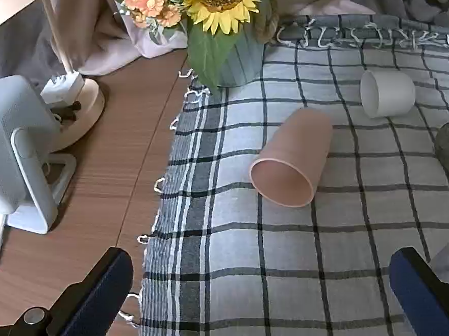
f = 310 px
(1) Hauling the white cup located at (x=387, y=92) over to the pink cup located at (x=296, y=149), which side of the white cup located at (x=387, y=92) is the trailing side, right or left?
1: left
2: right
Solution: 2: right
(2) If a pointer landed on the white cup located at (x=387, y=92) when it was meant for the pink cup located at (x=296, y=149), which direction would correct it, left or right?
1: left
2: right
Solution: 1: left
